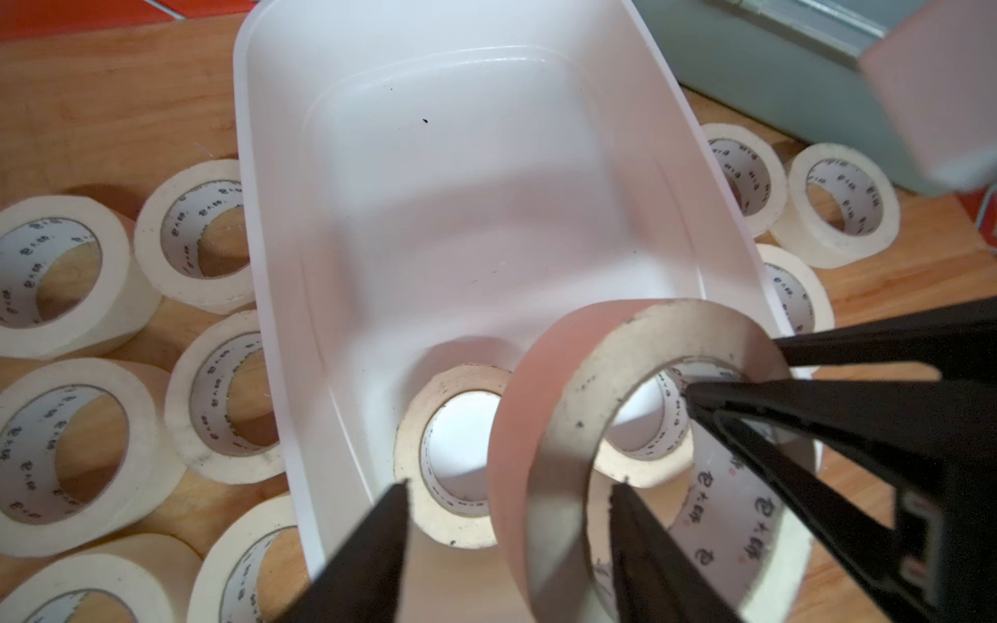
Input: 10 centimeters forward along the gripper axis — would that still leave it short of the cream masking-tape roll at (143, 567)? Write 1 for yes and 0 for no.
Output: 0
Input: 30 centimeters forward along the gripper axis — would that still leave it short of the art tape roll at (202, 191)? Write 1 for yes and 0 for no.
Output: 0
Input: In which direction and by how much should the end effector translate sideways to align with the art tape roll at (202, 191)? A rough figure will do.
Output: Left: 25 centimeters
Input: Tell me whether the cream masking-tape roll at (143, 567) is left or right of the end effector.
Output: Left
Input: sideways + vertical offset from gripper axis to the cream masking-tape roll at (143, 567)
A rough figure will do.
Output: Left: 22 centimeters / down: 15 centimeters
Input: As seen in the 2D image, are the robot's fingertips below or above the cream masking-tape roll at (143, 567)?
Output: Above
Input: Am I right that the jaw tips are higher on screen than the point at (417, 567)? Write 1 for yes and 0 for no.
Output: 1
